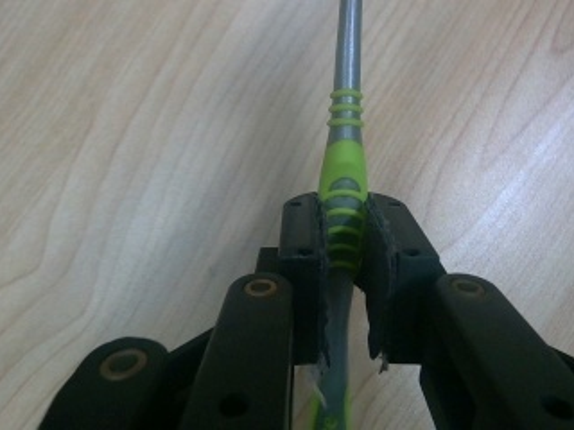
From the camera, how far is the point at [372, 128]?
Answer: It's about 0.140 m away.
Checking: how far is the point at [219, 42] from the point at [198, 253]?
Answer: Around 0.080 m.
distance camera the point at [228, 212]
Answer: 0.143 m, roughly.
Along the viewing direction, how far away is the point at [232, 124]?
Answer: It's 0.146 m away.
Check: the point at [198, 253] nearer than 0.08 m to camera? (Y/N)
Answer: N
